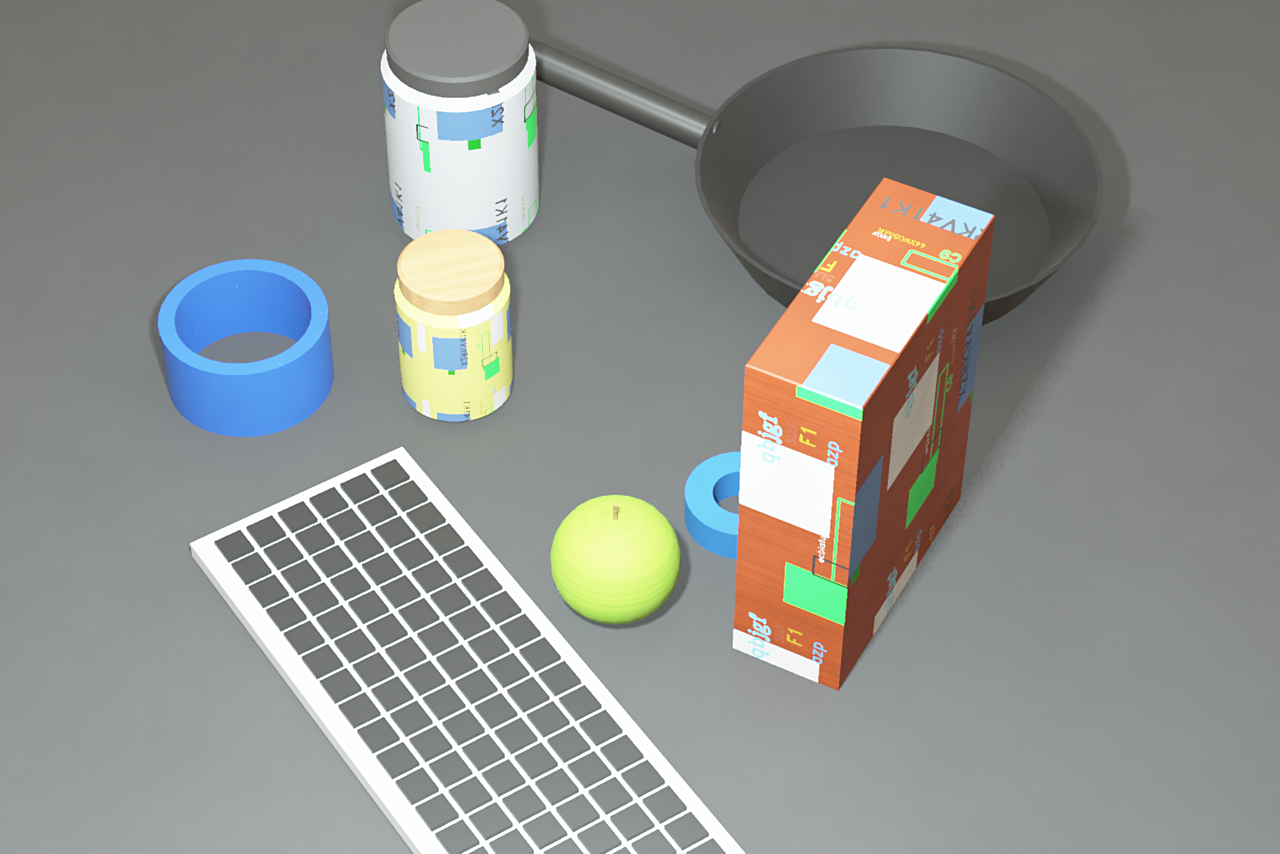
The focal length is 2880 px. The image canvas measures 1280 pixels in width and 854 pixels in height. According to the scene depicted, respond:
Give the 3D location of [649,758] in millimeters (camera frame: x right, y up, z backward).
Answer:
(5, -164, -1425)

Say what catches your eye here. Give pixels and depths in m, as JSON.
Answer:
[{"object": "pan", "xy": [860, 133], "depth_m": 1.780}, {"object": "jar", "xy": [461, 119], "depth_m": 1.628}]

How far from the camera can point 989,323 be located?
1667 mm

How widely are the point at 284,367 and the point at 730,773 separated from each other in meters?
0.343

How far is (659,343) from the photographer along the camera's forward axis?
1654 millimetres

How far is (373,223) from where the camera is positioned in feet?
5.660

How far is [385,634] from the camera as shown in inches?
58.13

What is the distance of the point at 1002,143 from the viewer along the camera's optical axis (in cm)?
176.3

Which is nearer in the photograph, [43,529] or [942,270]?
[942,270]

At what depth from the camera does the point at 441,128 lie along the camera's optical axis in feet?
5.358

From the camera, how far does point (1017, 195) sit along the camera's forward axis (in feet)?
5.709

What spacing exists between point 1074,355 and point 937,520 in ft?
0.554

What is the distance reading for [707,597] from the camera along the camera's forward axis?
1.518 metres

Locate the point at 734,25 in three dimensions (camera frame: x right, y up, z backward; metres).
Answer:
(0.061, 0.260, -1.863)

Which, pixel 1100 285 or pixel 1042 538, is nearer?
pixel 1042 538

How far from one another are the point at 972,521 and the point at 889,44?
1.369 feet

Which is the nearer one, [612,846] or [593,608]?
[612,846]

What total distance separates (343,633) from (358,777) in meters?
0.086
